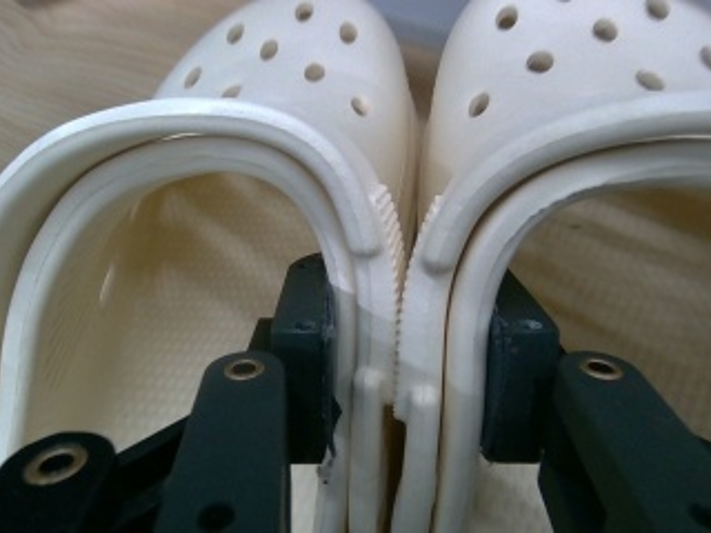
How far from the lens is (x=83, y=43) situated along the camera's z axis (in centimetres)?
30.3

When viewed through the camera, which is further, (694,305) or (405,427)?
(694,305)

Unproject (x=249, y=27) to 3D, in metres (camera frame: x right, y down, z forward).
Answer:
(-0.032, -0.072, 0.145)

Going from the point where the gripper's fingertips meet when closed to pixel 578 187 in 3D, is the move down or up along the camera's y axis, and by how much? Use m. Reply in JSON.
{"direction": "up", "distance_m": 0.021}

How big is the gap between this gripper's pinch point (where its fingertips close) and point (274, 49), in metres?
0.086

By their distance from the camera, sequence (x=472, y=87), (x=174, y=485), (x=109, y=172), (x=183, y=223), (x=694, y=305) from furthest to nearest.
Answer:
(x=183, y=223)
(x=694, y=305)
(x=472, y=87)
(x=109, y=172)
(x=174, y=485)

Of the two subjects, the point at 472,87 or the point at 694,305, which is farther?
the point at 694,305

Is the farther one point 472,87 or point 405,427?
point 472,87

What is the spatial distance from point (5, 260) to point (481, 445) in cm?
10.0

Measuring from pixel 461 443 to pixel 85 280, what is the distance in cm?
11.0

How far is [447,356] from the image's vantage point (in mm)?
84

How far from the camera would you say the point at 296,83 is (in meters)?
0.124

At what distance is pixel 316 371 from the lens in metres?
0.078

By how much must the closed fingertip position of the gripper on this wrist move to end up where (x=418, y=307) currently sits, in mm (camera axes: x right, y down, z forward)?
(2, -1, -28)

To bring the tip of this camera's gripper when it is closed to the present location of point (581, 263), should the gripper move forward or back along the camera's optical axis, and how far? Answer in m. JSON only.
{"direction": "forward", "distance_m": 0.064}

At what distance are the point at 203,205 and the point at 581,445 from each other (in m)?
0.198

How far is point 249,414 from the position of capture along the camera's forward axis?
0.064 metres

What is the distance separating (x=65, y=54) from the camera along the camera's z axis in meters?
0.302

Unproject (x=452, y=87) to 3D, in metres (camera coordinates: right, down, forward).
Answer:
(0.025, -0.047, 0.126)

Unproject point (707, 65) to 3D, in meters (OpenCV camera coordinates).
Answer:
(0.079, -0.045, 0.108)

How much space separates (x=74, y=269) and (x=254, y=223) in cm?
10.2

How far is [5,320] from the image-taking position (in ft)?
0.347

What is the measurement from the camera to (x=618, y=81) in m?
0.097

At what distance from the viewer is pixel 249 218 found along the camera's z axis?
21.7cm

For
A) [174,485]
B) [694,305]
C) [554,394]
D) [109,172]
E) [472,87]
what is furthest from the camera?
[694,305]

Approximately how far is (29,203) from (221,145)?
0.131 feet

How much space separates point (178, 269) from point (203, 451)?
0.168 metres
